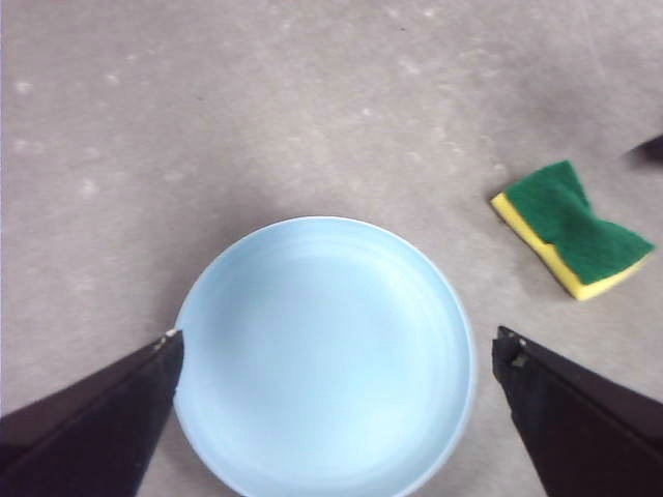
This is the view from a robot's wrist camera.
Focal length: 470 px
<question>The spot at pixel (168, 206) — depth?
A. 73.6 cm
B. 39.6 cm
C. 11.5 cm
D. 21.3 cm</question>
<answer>B.</answer>
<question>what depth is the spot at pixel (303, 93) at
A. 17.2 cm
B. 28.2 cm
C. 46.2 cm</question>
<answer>C.</answer>
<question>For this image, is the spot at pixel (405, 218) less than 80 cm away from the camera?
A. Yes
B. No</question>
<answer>A.</answer>
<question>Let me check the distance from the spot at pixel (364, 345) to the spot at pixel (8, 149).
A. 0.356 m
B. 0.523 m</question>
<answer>A.</answer>
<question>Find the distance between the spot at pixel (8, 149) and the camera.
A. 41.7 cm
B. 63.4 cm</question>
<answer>A.</answer>
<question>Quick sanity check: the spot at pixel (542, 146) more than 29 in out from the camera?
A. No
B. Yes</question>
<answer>A.</answer>
